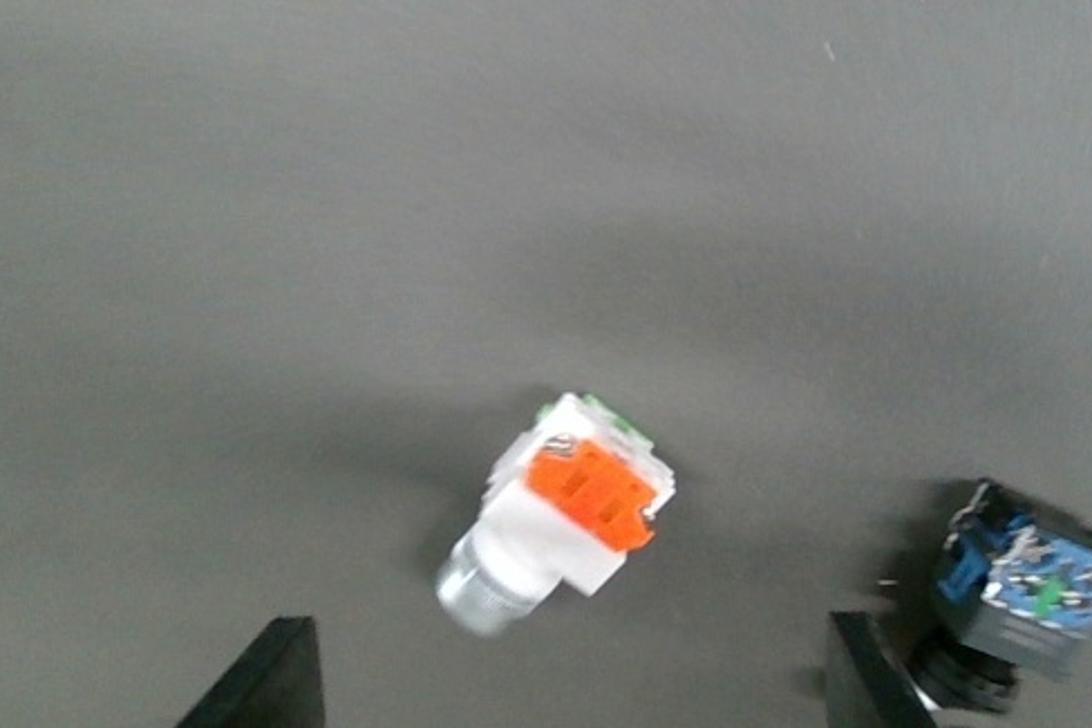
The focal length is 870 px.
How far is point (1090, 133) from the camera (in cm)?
21.9
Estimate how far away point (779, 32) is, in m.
0.210
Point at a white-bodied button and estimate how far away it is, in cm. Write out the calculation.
Position in the image: (560, 518)
Edge pixels: (461, 625), (636, 430)
Span in pixels = √((636 − 461)² + (625 − 430)²) = 262 px
Real span ≈ 7.0 cm
Depth = focal length × real span / span in pixels = 870 × 7.0 / 262 = 23.2 cm
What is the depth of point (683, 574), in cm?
25.9
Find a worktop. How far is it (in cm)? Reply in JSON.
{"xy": [582, 66], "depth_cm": 21.1}
